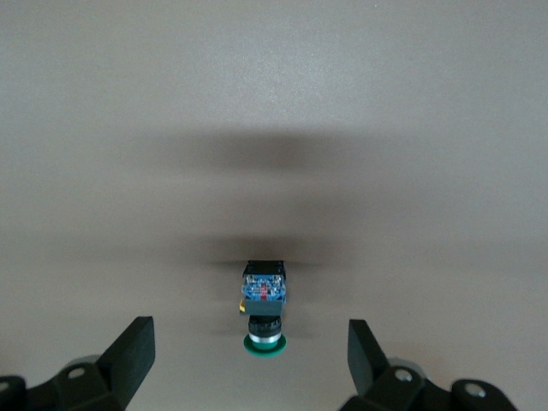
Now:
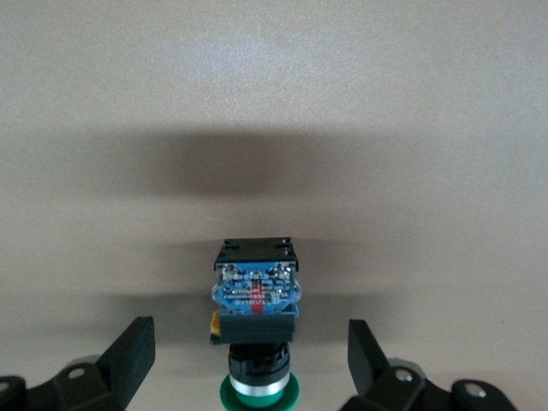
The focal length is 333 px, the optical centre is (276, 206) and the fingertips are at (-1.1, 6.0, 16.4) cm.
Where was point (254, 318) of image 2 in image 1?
[262, 303]
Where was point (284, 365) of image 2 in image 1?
[278, 328]
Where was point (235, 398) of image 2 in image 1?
[251, 344]
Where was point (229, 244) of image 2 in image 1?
[250, 263]
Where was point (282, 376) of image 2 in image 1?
[277, 333]
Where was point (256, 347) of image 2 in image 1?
[263, 317]
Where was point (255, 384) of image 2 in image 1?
[262, 336]
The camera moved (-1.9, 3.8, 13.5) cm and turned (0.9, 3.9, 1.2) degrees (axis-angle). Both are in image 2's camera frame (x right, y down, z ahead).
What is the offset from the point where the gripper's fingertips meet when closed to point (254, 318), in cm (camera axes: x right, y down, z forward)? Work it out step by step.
Same point in image 1: (262, 303)
Lens distortion: small, but the shift is too small to rely on once the turn is undone
Estimated depth ~ 13.7 cm
Right of the camera = (x - centre x) * depth / focal length = (254 - 276) * 13.7 / 333 = -0.9 cm
Down from the camera = (y - centre y) * depth / focal length = (318 - 206) * 13.7 / 333 = 4.6 cm
Offset = (right, down, depth) - fingertips = (-0.9, 4.6, 13.7) - (-1.1, 6.0, 16.4) = (0.2, -1.4, -2.7) cm
Between the fingers? maybe
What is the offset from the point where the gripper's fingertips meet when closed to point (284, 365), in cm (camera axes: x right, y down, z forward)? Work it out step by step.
Same point in image 1: (278, 328)
Lens distortion: small
With the camera's turn undone = (278, 328) rotated by (-0.9, -3.9, -1.2) degrees = (258, 334)
Shift in y = 334 - 365 = -31 px
Pixels from centre = 334 - 206 = 128 px
Depth = (focal length * move down - pixels from centre * move ahead) / shift = (333 * 3.8 - 128 * 13.5) / (-31) = (1265.4 - 1728) / (-31) = -462.6 / (-31) = 14.9 cm
Right of the camera = (x - centre x) * depth / focal length = (284 - 276) * 14.9 / 333 = 0.4 cm
Down from the camera = (y - centre y) * depth / focal length = (365 - 206) * 14.9 / 333 = 7.1 cm
Offset = (right, down, depth) - fingertips = (0.4, 7.1, 14.9) - (-1.1, 6.0, 16.4) = (1.5, 1.1, -1.5) cm
Between the fingers? yes
